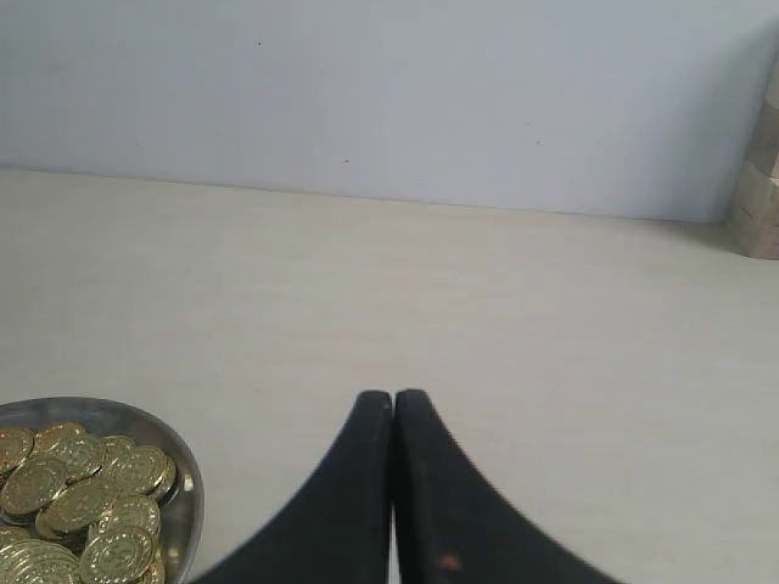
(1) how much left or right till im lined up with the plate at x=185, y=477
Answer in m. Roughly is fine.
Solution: Left: 0.11 m
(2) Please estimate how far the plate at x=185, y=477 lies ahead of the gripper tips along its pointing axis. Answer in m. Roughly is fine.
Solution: 0.17 m
